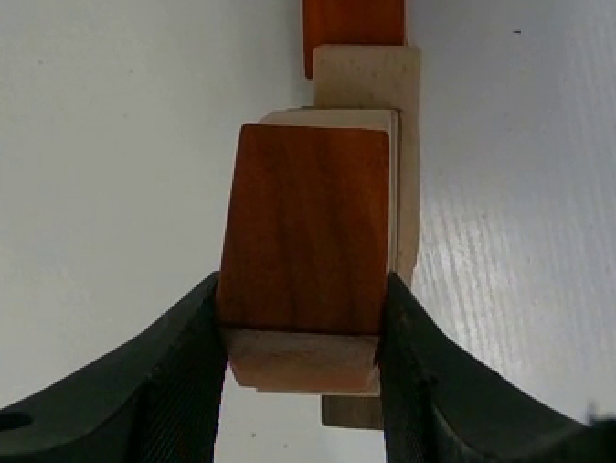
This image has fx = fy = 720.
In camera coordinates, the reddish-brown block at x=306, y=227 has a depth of 0.133 m.
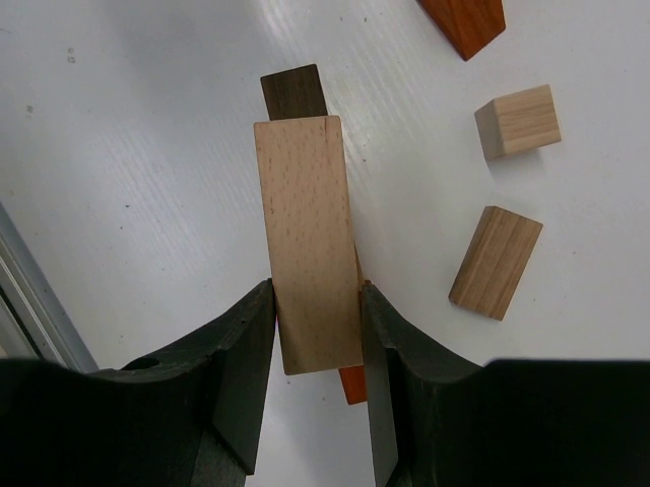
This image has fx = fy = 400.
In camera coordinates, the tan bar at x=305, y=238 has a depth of 0.137 m.
